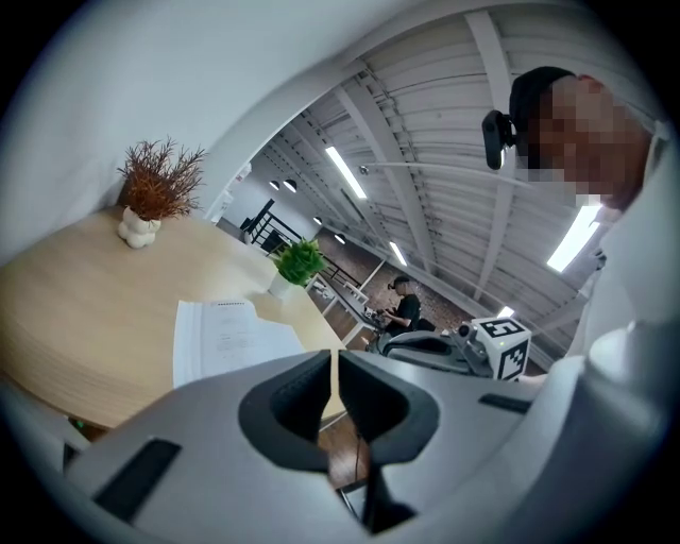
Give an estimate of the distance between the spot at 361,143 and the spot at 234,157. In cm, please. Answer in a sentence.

Going straight from the spot at 361,143 to the spot at 234,157 covers 231 centimeters.

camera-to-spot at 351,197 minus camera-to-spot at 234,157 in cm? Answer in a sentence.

Relative to the spot at 234,157, the spot at 351,197 is further back by 297 centimeters.

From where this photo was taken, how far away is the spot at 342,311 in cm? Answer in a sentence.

The spot at 342,311 appears at a camera distance of 343 centimeters.

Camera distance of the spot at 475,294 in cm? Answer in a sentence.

In camera coordinates, the spot at 475,294 has a depth of 333 centimeters.

